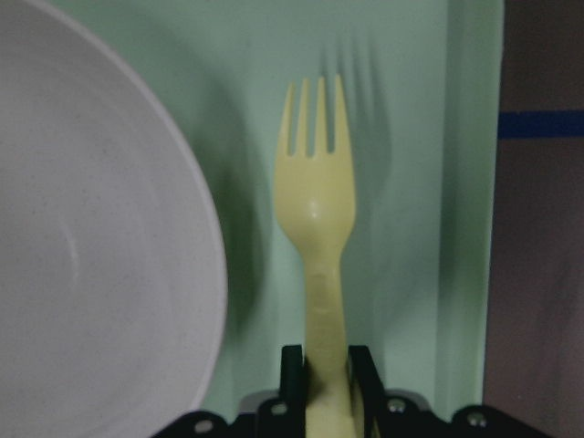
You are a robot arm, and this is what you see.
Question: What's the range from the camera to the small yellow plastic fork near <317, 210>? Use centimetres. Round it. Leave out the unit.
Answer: 15

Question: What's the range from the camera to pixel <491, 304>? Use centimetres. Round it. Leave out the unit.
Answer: 17

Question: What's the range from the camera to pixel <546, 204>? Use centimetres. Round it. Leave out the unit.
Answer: 17

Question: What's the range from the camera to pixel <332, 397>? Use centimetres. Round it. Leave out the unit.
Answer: 14

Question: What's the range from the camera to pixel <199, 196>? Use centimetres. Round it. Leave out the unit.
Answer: 14

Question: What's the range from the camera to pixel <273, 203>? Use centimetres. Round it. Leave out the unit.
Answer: 16

